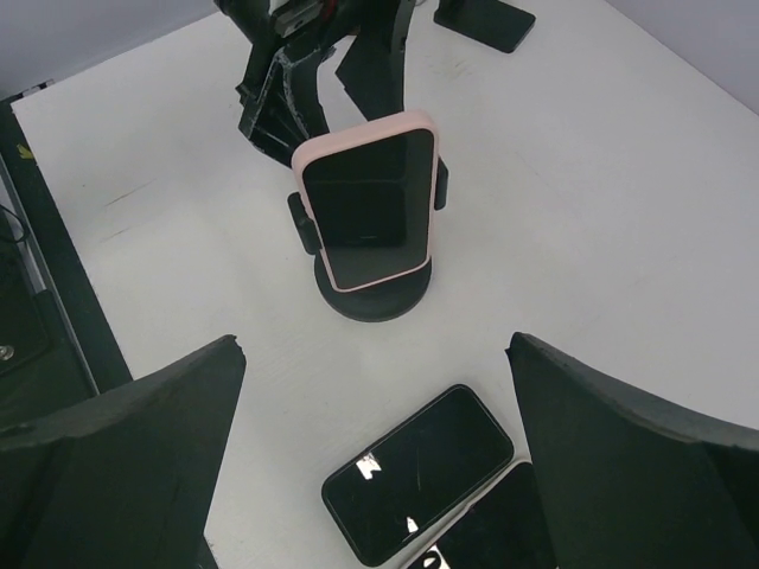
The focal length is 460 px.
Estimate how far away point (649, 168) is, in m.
0.490
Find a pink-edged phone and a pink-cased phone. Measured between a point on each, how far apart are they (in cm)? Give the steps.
Pink-edged phone: pixel (364, 177), depth ≈ 24.1 cm
Pink-cased phone: pixel (333, 142), depth ≈ 22.1 cm
Offset in the image plane ≈ 1.8 cm
Depth offset = 24.1 - 22.1 = 2.0 cm
Straight-line distance = √(offset in the image plane² + depth offset²) = √(1.8² + 2.0²) = 2.7 cm
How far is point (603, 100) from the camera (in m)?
0.530
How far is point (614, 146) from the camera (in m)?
0.502
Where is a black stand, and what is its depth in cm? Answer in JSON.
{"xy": [496, 24], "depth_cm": 57.4}
